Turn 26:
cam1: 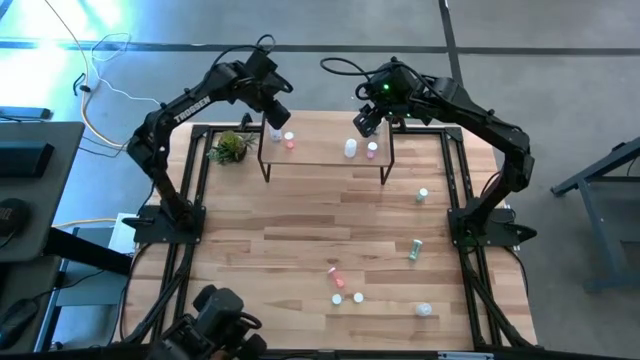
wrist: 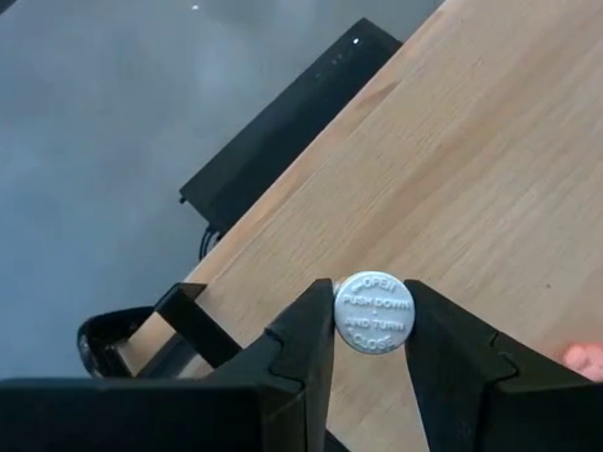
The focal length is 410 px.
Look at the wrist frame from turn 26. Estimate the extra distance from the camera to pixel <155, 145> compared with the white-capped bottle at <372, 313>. 1.16 metres
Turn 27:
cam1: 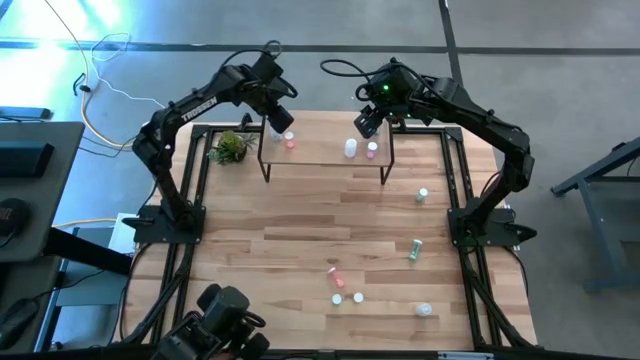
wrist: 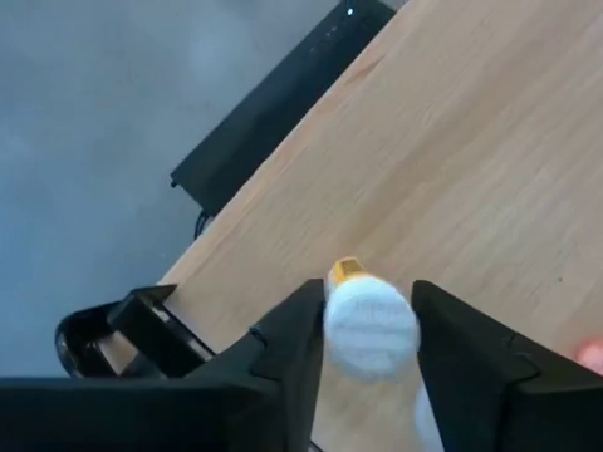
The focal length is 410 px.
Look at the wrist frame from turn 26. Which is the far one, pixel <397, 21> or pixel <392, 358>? Pixel <397, 21>
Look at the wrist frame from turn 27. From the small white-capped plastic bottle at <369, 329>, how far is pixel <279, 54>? 1.23 metres
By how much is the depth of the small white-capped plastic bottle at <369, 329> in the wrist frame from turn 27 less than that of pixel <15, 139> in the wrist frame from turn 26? 1.21 metres
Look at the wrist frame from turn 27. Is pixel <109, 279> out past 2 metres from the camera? No
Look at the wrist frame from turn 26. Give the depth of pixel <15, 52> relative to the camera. 1.33 metres
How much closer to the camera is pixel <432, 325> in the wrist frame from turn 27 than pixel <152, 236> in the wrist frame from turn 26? 1.13 metres
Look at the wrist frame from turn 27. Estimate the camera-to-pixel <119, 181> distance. 1.21 metres
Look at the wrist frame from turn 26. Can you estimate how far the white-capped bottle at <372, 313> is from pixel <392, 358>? 0.08 metres
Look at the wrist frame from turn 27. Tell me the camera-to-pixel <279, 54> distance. 1.20 metres
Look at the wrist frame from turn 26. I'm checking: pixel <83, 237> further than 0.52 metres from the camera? Yes
